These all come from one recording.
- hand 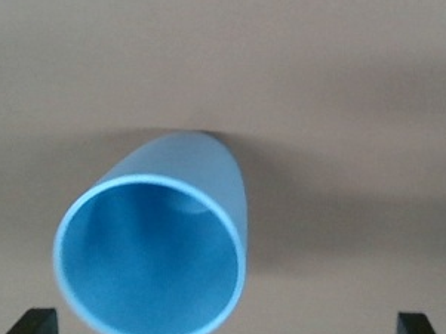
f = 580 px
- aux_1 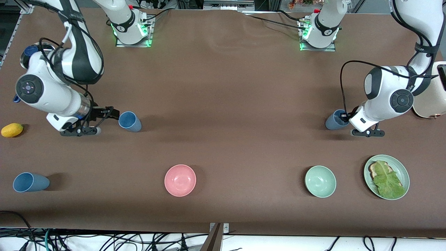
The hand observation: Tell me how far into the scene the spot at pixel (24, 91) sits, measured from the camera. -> 33.4cm
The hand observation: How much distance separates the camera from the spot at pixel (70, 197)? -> 35.5cm
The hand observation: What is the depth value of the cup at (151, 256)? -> 30.8cm
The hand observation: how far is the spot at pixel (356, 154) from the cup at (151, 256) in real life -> 12.6cm
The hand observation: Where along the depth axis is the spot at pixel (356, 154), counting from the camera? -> 32.5cm
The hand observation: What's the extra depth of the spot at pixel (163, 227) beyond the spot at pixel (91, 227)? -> 5.5cm
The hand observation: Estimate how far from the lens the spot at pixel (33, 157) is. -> 34.8cm
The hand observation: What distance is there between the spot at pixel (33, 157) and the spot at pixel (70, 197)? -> 3.2cm
